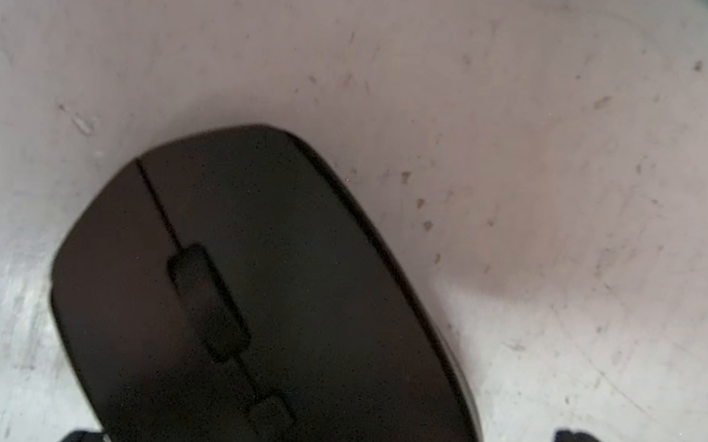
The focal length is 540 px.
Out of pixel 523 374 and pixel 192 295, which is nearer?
pixel 192 295

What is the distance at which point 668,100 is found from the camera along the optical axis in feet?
0.37

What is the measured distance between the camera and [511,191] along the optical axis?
4.48 inches

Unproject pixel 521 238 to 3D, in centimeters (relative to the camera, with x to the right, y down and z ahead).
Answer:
(3.5, 0.3, 11.8)

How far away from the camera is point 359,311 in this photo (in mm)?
93

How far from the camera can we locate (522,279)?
121 mm

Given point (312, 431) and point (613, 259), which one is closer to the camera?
point (312, 431)

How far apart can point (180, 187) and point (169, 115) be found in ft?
0.05

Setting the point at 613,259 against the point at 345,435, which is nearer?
the point at 345,435

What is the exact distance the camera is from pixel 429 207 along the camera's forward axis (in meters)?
0.11

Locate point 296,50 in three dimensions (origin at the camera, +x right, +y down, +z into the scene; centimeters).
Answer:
(-1.1, -2.9, 9.6)

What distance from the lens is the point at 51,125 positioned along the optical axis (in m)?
0.09

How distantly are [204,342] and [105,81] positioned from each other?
46 millimetres

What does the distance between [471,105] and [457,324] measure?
4.5 centimetres

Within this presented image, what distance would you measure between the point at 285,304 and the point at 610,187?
7.4 cm

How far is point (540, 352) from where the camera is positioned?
0.13 m

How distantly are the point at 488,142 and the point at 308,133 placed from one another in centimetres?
3.6

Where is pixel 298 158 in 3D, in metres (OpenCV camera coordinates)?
(-0.010, -0.011, 0.095)

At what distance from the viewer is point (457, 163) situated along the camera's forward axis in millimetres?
109

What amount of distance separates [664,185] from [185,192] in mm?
100

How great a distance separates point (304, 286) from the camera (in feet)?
0.30
